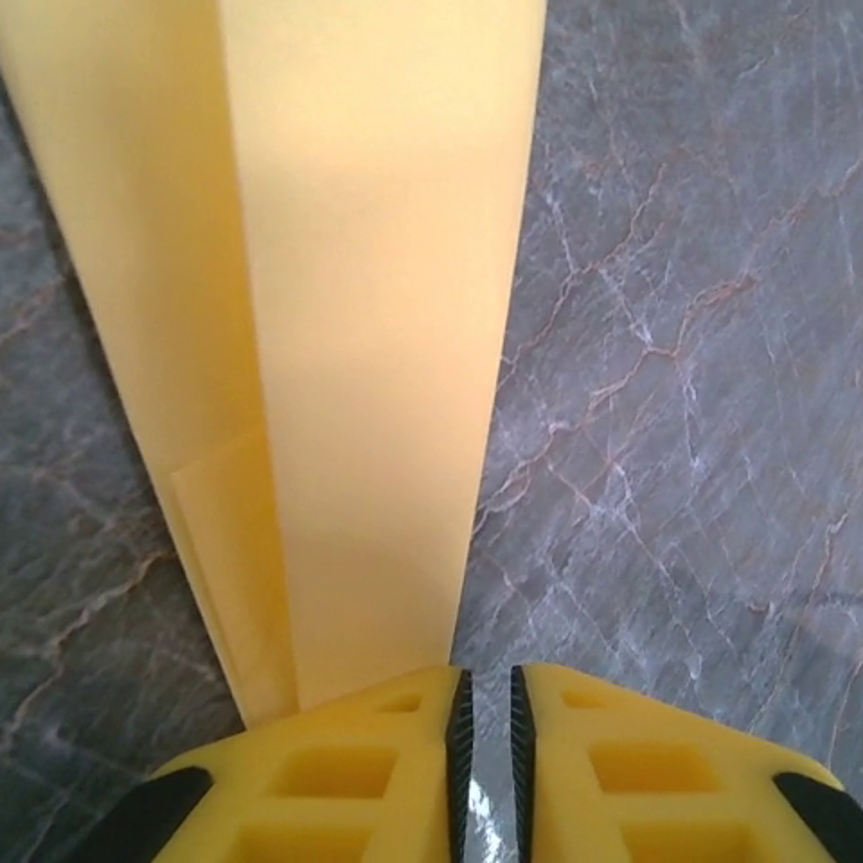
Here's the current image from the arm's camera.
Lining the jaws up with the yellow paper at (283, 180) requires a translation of 2 cm to the left and 6 cm up.
